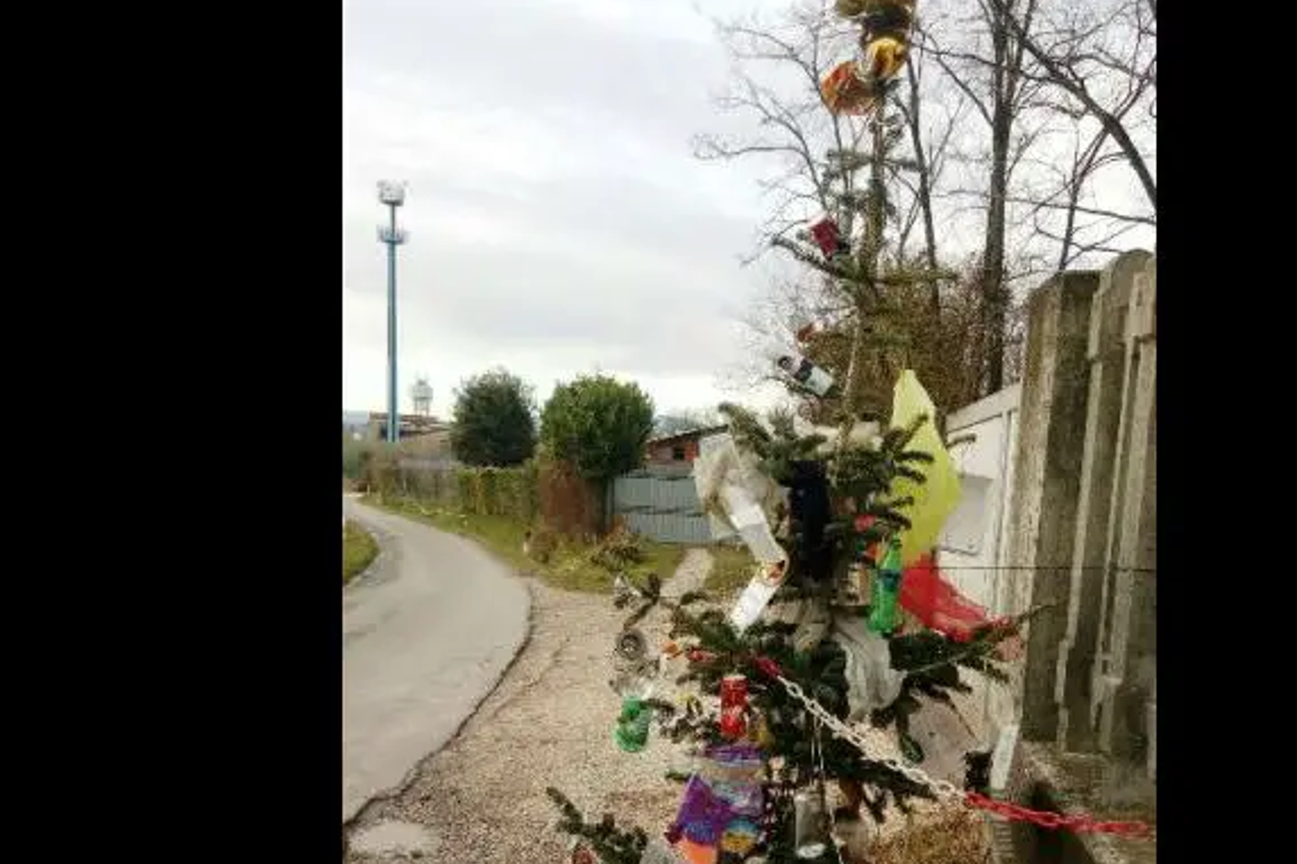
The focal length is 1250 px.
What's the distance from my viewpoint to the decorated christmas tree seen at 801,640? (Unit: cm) I'd say 283 cm.
